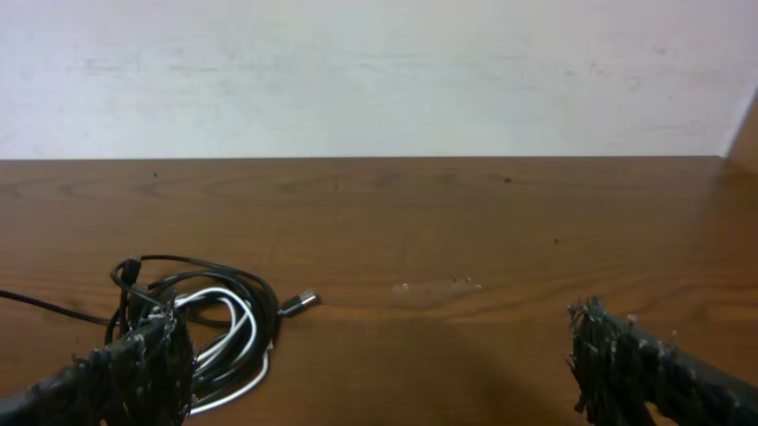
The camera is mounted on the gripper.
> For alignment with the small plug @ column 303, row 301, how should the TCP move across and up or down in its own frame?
The gripper should go 6.3 cm left and 13.6 cm down.
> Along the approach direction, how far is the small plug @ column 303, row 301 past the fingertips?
19.5 cm along the approach axis.
